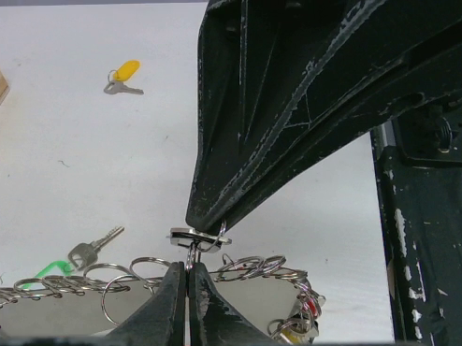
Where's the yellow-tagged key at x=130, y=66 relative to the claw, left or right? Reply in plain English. Horizontally, the yellow-tagged key at x=130, y=66 is offset from the gripper to the left.
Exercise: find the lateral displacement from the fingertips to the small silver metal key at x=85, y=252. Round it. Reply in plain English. Centering the tool tip on the small silver metal key at x=85, y=252 calls for a sideways translation of 9 centimeters to the left.
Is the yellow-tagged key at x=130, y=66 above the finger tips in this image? Yes.
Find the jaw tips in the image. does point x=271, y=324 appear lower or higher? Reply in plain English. Point x=271, y=324 is lower in the image.
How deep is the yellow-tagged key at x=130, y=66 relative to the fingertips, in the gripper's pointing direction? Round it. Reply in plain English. Looking down the gripper's axis, the fingertips are behind the yellow-tagged key at x=130, y=66 by 38 centimeters.
